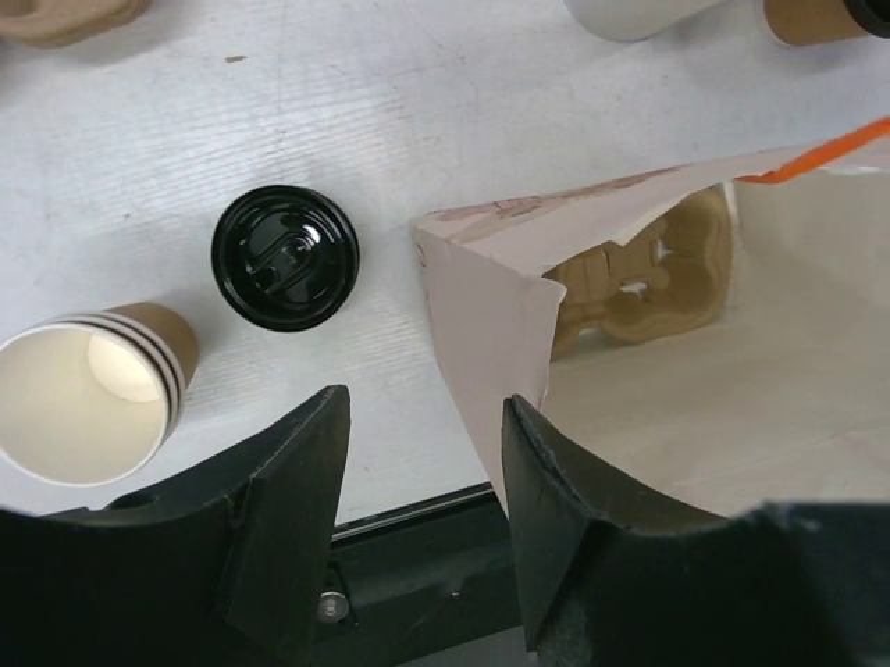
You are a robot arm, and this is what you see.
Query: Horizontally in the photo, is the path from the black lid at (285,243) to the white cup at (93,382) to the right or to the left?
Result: left
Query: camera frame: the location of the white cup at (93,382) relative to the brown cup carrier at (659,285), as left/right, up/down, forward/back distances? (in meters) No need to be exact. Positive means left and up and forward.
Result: [0.39, -0.07, -0.06]
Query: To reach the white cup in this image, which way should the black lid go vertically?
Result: down
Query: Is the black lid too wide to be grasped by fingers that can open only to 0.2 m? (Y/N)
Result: N
